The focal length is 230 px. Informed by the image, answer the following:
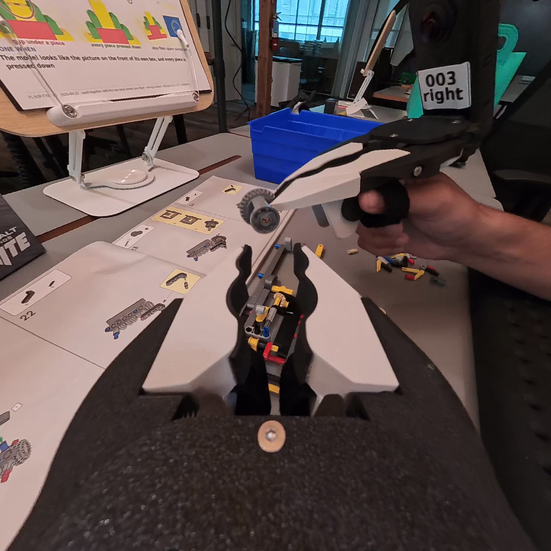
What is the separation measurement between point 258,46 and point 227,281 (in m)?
4.870

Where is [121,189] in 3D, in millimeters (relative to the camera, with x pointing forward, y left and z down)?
(408, 272, -151)

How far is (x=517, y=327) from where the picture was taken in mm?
229

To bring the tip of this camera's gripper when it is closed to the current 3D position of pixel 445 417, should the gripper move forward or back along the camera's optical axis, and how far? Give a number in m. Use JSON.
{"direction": "back", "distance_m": 0.096}

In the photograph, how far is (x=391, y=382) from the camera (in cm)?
6.4

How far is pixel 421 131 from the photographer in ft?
0.563

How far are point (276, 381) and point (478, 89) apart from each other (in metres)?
0.259

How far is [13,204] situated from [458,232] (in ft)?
1.925

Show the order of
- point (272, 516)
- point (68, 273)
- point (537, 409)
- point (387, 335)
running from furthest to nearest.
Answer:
point (68, 273), point (537, 409), point (387, 335), point (272, 516)

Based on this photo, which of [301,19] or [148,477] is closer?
[148,477]

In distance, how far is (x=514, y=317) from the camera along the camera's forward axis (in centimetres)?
23.8

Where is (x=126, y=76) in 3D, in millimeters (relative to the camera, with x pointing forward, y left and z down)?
(305, 197, -263)

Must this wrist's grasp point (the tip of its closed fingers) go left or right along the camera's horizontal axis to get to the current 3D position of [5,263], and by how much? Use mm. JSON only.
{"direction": "left", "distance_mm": 289}

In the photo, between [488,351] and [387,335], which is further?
[488,351]

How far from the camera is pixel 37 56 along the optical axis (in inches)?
9.44

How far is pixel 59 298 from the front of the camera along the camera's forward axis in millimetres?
226

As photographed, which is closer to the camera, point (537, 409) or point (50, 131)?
point (537, 409)

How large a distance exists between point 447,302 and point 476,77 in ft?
0.711

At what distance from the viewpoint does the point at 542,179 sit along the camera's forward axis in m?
0.693

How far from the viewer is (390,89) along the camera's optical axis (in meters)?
2.456

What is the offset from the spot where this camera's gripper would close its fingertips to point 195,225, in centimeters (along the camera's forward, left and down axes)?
(19.0, 11.9, -6.0)

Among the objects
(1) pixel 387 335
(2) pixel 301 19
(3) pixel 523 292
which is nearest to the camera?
(1) pixel 387 335

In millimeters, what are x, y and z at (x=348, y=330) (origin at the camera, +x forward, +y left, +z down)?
(80, -26, 19)

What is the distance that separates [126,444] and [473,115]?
26.7 cm

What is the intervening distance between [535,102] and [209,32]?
5.124 meters

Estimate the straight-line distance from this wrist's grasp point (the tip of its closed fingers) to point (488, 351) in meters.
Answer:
0.223

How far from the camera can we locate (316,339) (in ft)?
0.253
